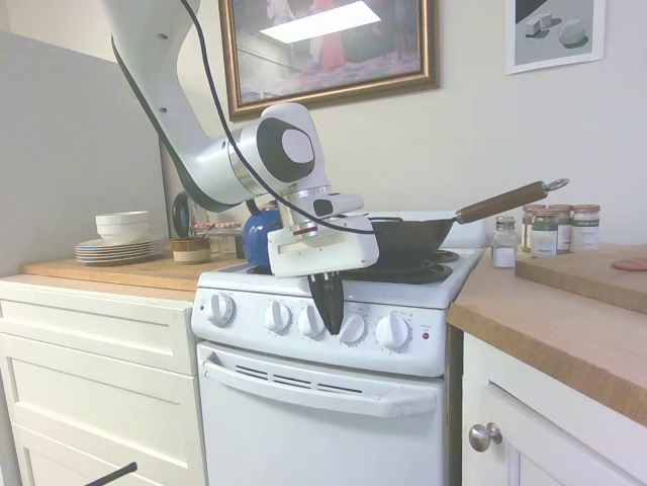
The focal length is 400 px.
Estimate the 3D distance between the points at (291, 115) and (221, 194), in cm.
14.8
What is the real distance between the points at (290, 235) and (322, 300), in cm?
11.2
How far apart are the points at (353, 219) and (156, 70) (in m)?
0.300
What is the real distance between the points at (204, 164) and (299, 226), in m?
0.158
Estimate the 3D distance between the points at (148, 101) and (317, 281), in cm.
33.5
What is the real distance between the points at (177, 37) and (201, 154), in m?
0.138
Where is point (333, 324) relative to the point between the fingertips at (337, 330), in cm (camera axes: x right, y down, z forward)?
-0.7, -1.2, -1.3
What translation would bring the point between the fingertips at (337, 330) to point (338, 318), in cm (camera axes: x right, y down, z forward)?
0.1, -2.1, -1.2
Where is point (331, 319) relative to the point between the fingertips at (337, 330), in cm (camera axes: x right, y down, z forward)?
-1.0, -2.0, -1.2
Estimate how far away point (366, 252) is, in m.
0.542
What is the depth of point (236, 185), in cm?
51.5
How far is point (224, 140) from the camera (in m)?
0.512
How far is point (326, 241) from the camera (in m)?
0.583
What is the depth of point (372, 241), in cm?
55.8
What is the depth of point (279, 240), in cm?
64.3
